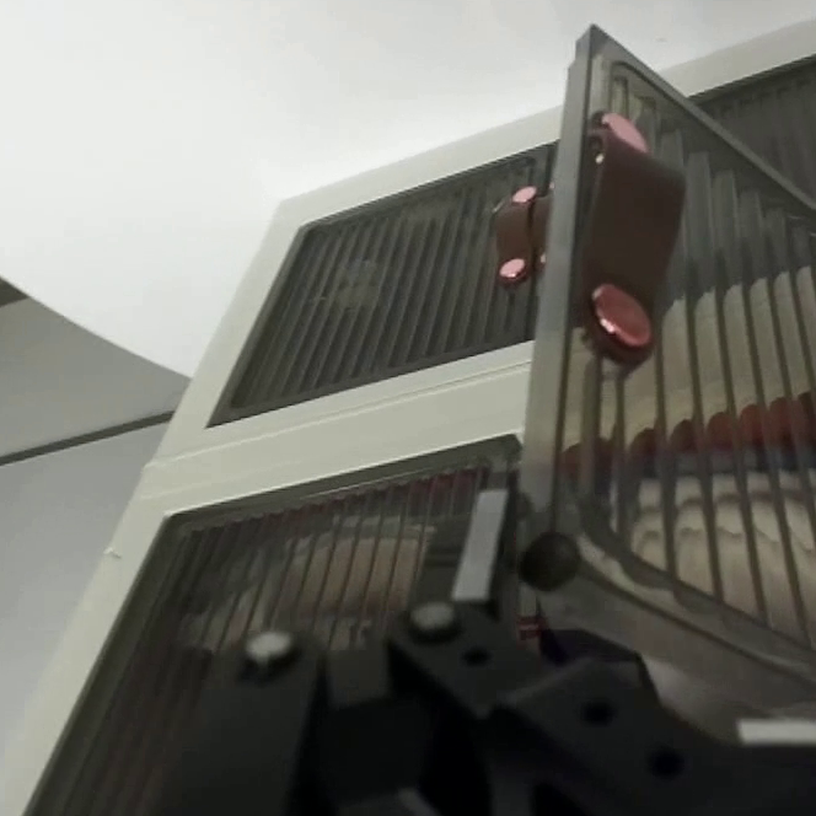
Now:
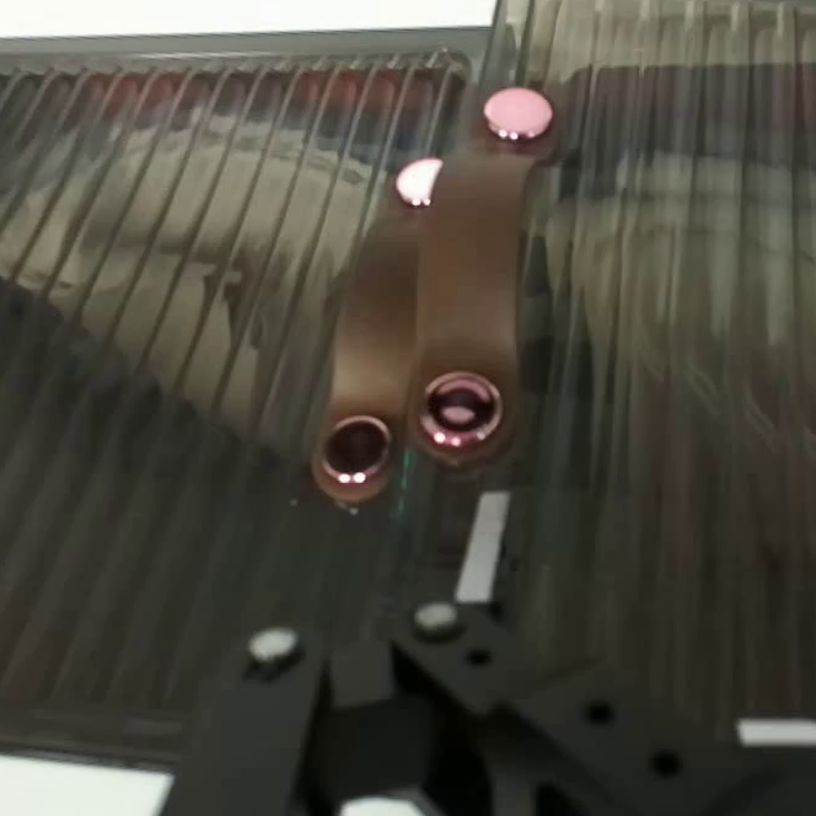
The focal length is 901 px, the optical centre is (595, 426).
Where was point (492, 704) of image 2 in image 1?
on the gripper
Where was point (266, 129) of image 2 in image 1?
[379, 521]
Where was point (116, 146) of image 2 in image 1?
[290, 553]
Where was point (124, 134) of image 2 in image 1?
[294, 544]
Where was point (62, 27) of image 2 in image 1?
[251, 490]
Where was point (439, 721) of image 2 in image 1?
on the gripper
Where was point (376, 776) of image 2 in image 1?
on the gripper
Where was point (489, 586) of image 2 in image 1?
on the gripper
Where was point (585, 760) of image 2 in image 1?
on the gripper
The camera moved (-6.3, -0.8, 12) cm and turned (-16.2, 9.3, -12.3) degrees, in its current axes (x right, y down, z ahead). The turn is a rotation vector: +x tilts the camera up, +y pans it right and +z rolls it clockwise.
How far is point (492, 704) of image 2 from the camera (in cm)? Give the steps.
In image 1: it moves with the camera, so can't triangulate
Estimated depth ~ 9.8 cm
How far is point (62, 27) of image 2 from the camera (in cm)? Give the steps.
In image 1: (251, 490)
Lens distortion: small
Corrected for the turn = (251, 490) rotated by (16.2, -9.3, 12.3) degrees = (78, 126)
Parallax in y = 126 - 27 = 99 px
Pixels from centre = 126 - 426 = -300 px
Depth = (focal length * move down - pixels from centre * move ahead) / parallax = (901 * (-0.8) - (-300) * 12) / 99 = (-720.8 - (-3600)) / 99 = 2879.2 / 99 = 29.1 cm
